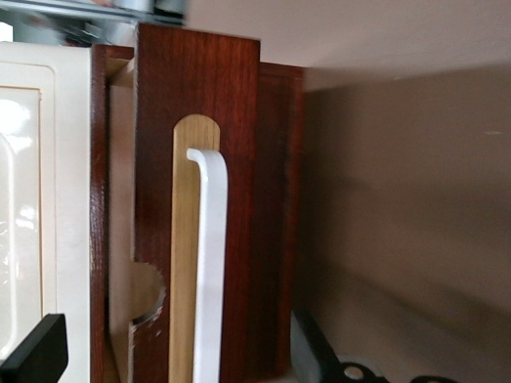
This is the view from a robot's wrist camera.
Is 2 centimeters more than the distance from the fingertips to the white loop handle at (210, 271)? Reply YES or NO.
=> NO
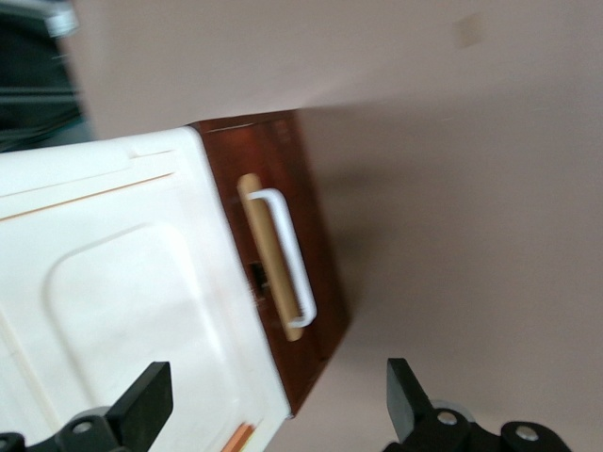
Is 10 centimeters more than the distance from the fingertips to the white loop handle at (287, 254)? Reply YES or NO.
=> NO
